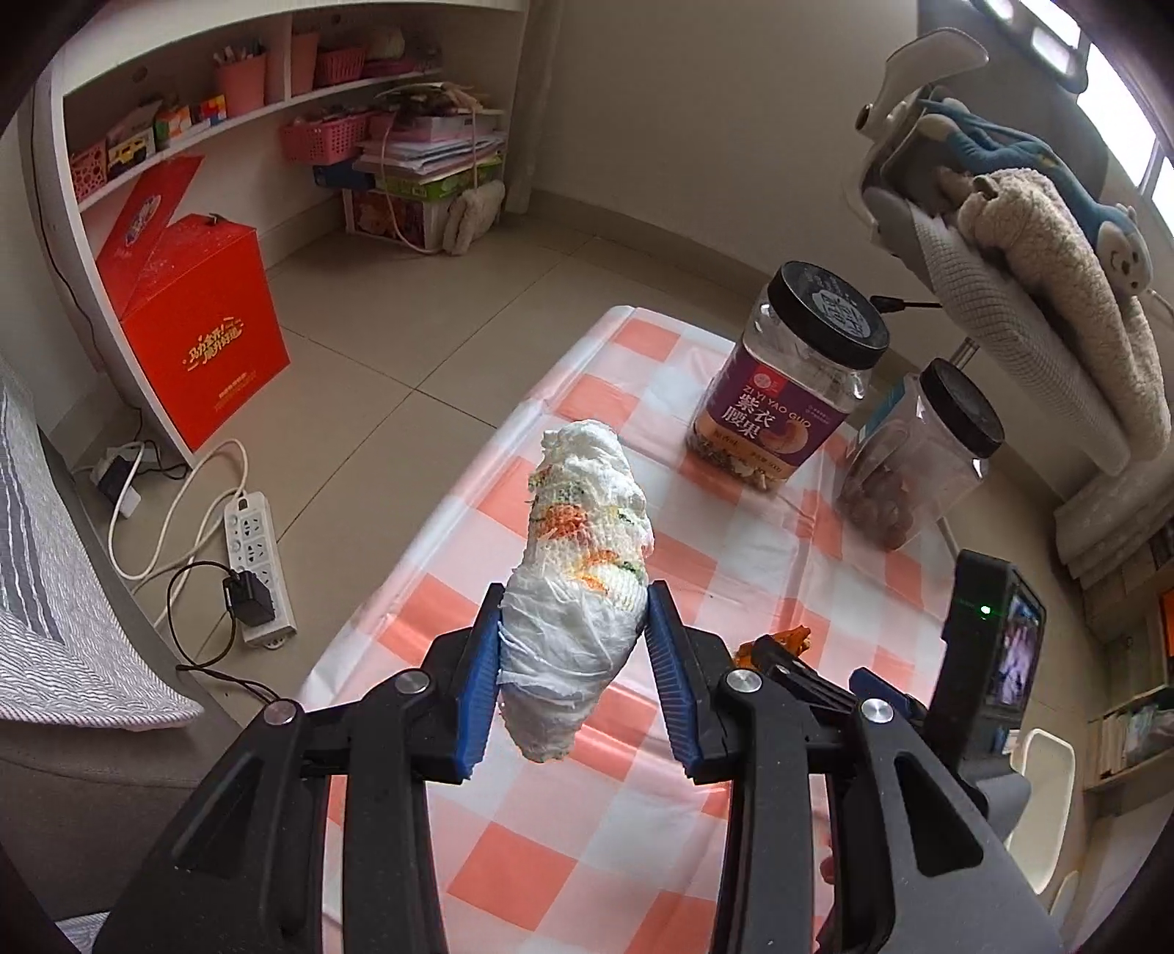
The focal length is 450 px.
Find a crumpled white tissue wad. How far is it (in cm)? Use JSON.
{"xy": [588, 514], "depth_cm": 12.0}
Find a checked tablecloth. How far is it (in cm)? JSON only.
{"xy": [514, 852], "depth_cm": 18.9}
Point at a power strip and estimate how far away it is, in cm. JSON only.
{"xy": [254, 558], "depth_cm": 46.7}
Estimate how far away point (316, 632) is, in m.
0.469
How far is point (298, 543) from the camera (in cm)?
52.5
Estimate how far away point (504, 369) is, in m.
0.771
